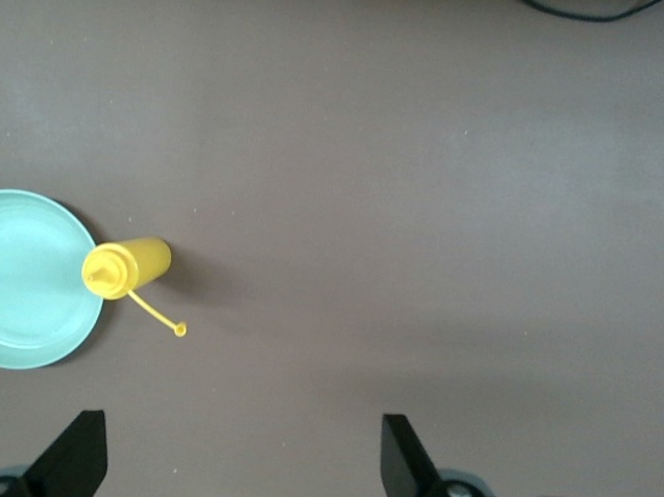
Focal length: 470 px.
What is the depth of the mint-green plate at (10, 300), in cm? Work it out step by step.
Actual span ≈ 19.8 cm
Opposite edges: (12, 190), (12, 367)
Span in pixels = 367 − 190 = 177 px
Distance from the camera = focal length × actual span ÷ span in pixels = 470 × 19.8 ÷ 177 = 52.6 cm
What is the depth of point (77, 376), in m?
0.549
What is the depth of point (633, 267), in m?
0.545
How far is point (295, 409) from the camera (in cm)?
55.5
